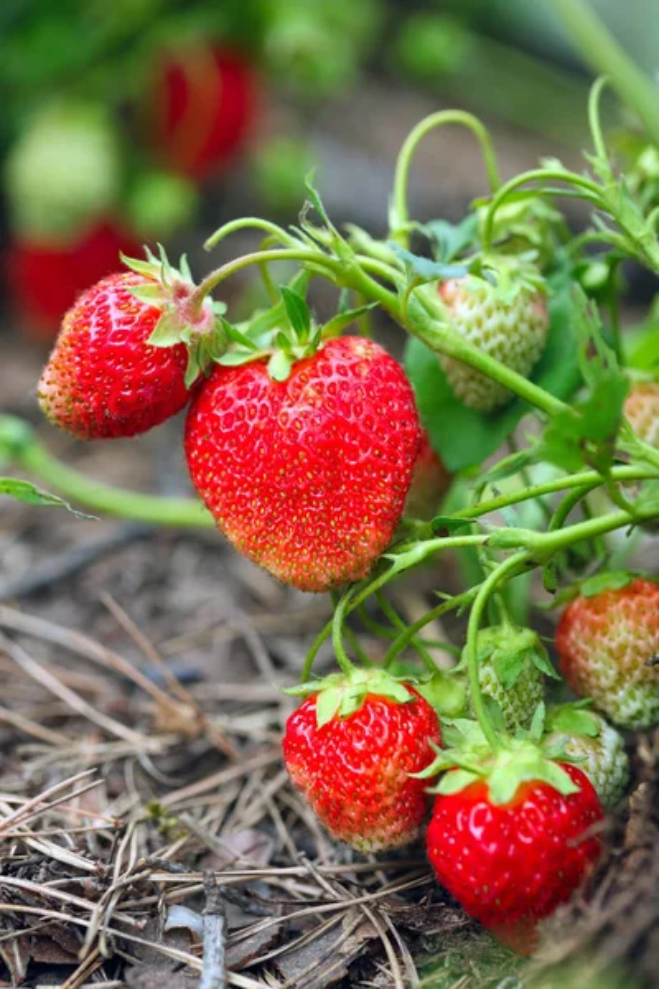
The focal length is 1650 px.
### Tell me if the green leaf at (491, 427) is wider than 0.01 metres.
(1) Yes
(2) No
1

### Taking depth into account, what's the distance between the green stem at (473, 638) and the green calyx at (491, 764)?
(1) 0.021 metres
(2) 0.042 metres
1

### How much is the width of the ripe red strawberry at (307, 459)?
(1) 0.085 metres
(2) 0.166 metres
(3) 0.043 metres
3

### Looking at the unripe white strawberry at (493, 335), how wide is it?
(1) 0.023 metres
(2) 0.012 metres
1

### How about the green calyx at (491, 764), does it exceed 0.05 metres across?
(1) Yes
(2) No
2

